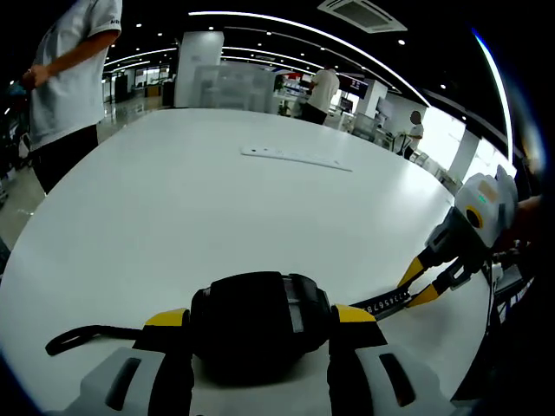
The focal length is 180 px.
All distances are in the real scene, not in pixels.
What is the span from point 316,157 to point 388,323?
1.361 feet

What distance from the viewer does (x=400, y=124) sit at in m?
4.128

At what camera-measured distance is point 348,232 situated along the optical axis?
0.828ft

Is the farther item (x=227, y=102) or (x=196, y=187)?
(x=227, y=102)

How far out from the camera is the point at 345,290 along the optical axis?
17.9cm

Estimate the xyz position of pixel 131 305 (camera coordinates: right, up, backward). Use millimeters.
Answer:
(-123, -78, -120)

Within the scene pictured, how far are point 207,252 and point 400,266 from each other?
0.881ft

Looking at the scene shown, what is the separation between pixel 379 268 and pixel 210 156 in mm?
357

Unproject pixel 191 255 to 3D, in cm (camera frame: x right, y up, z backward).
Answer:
(-7.9, -3.7, -17.7)

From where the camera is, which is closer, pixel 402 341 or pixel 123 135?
pixel 402 341

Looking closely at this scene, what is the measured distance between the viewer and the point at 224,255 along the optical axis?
0.611 feet

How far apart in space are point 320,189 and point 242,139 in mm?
258

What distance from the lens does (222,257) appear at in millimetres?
184

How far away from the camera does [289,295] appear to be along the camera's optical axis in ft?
0.265

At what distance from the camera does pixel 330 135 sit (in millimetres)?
726

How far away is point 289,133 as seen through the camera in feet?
1.921

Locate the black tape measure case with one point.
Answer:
(258, 323)

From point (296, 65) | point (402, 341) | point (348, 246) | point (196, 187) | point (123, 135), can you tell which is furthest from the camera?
point (296, 65)
